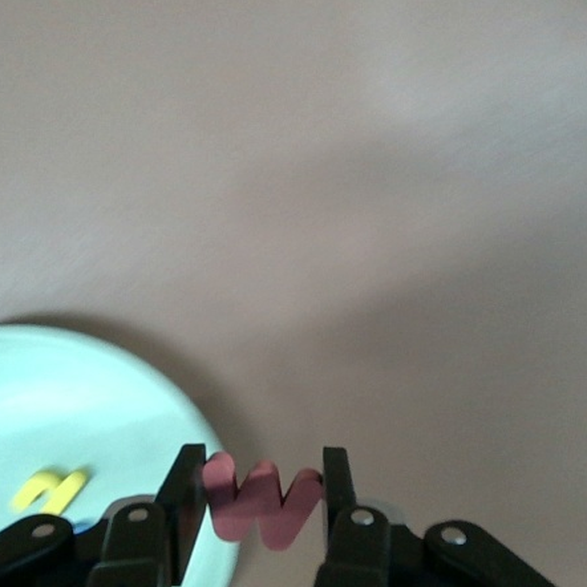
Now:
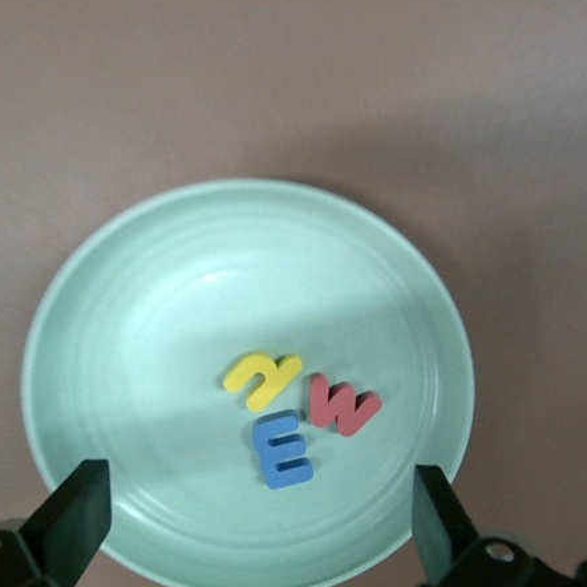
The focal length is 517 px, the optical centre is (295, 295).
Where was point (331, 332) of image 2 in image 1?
[112, 446]
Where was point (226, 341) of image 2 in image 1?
[14, 461]
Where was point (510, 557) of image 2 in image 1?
on the gripper
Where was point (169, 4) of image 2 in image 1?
out of view
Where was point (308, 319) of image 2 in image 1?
[89, 436]
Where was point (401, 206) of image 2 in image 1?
[165, 328]
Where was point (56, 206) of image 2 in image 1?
out of view
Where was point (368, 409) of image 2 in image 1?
hidden
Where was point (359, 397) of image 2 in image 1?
hidden
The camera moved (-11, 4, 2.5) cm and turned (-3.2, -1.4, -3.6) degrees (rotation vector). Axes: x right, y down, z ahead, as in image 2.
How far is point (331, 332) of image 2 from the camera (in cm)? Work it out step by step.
Same point in image 1: (112, 446)
Lens distortion: small
Without the rotation = (112, 446) rotated by (3.2, 1.4, 3.6) degrees = (121, 403)
Shift in x = 121 - 331 = -210 px
Pixels from centre = 121 - 295 = -174 px
Depth = (focal length × move right - pixels from centre × move ahead) / shift = (517 × (-11) - (-174) × 2.5) / (-210) = (-5687 - (-435)) / (-210) = -5252 / (-210) = 25.0 cm
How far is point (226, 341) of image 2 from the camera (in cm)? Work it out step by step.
Same point in image 1: (14, 461)
Lens distortion: small
Without the rotation = (14, 461) rotated by (3.2, 1.4, 3.6) degrees = (26, 411)
Shift in x = 26 - 226 = -200 px
Pixels from centre = 26 - 295 = -269 px
Depth = (focal length × move right - pixels from centre × move ahead) / shift = (517 × (-11) - (-269) × 2.5) / (-200) = (-5687 - (-672.5)) / (-200) = -5014.5 / (-200) = 25.1 cm
